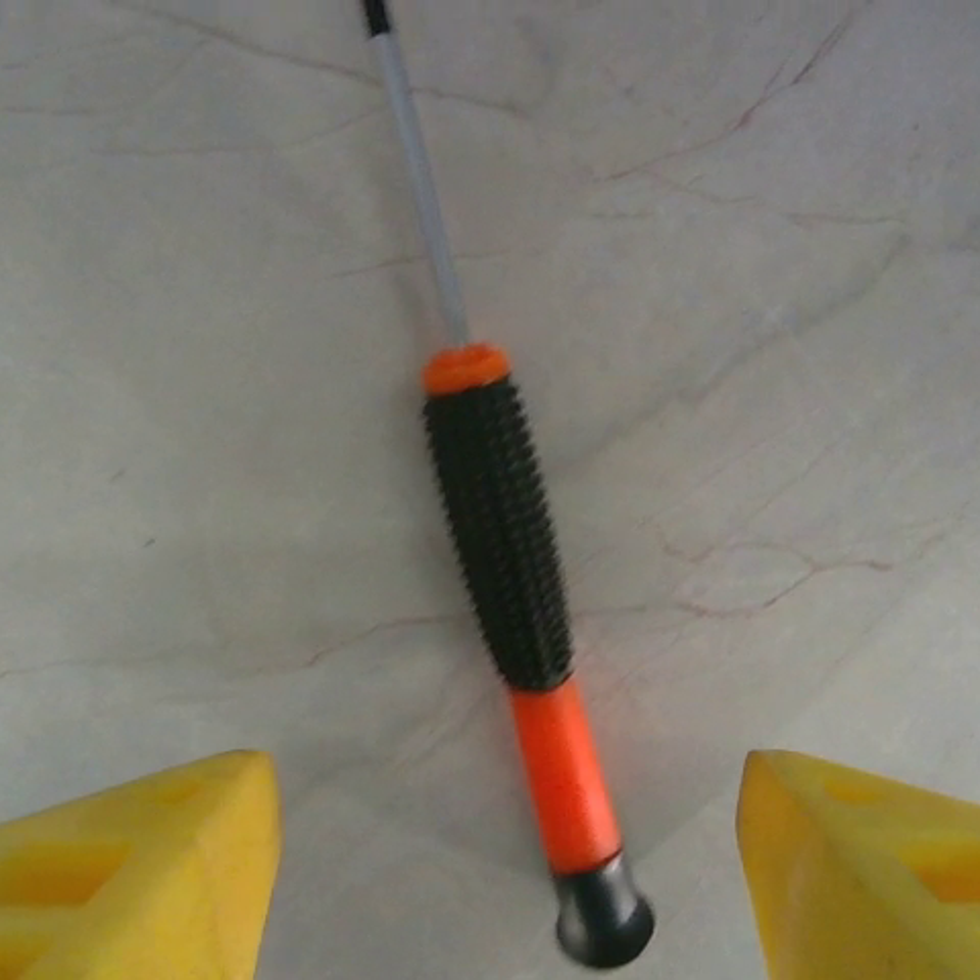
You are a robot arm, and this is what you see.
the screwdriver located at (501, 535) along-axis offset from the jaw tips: 22 millimeters
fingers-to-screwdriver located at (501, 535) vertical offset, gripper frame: up by 22 millimeters
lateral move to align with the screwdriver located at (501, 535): left by 1 millimeter
